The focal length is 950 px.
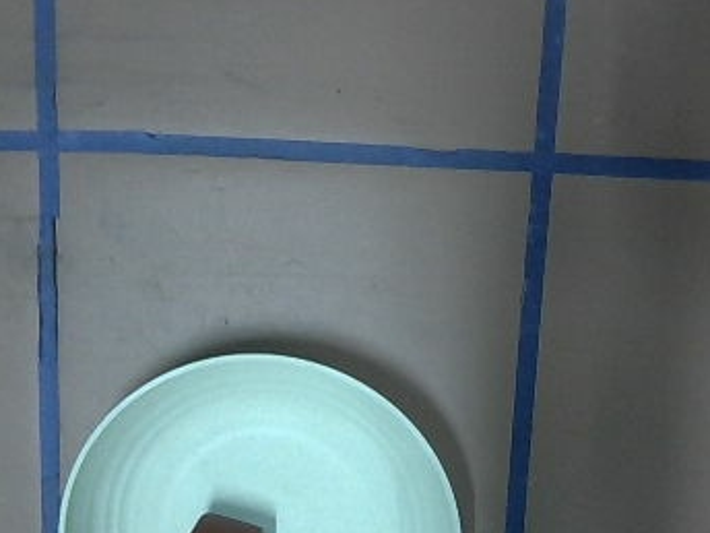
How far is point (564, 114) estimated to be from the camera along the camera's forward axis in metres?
0.456

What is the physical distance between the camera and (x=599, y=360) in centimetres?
47.0

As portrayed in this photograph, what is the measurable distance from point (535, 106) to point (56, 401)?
0.282m

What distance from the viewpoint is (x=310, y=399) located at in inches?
18.84

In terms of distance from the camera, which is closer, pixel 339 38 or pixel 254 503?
pixel 339 38

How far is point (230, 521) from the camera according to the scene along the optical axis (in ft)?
1.574

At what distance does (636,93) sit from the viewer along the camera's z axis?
45.2 cm

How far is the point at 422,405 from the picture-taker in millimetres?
480

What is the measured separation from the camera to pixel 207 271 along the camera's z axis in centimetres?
47.9

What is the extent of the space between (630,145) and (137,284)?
25.1cm

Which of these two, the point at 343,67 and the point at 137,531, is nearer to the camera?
the point at 343,67

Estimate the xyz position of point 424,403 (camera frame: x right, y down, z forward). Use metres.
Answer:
(0.035, 0.070, 0.480)

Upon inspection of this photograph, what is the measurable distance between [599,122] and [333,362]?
17.5cm

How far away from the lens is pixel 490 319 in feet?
1.547

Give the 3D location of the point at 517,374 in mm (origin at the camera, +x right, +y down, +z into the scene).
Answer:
(81, 54, 474)

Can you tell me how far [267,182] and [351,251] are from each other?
53 millimetres

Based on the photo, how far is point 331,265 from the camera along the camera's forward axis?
474mm

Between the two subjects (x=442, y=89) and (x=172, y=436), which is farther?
(x=172, y=436)

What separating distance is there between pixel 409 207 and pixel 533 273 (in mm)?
69

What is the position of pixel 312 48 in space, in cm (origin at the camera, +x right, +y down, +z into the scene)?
(-2.0, -10.4, 46.1)

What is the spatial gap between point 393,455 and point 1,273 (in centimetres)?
21.7
